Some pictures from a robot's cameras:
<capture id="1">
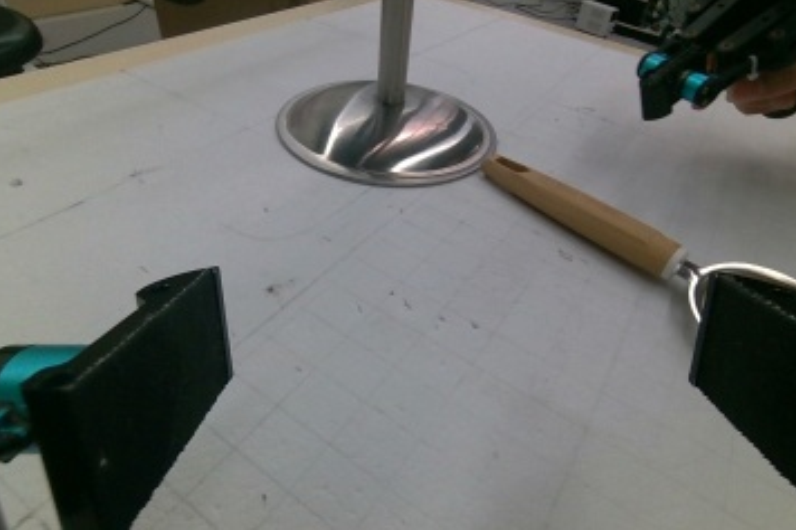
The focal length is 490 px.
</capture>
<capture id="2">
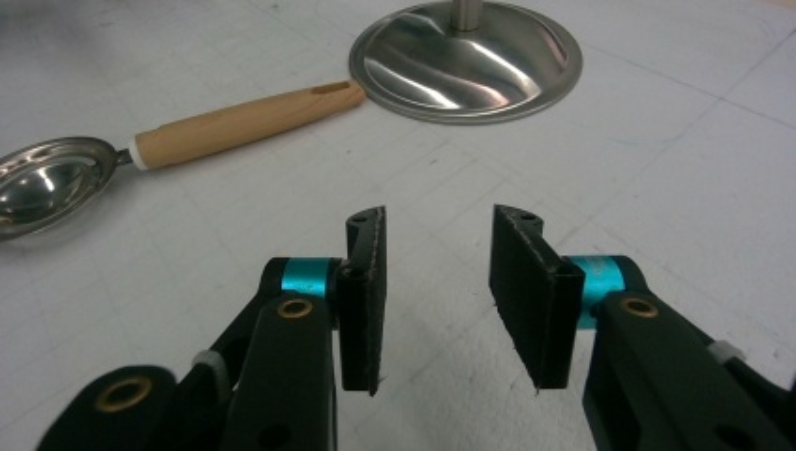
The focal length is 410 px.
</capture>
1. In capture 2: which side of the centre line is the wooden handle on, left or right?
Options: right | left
left
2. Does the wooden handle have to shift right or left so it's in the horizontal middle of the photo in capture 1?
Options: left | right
left
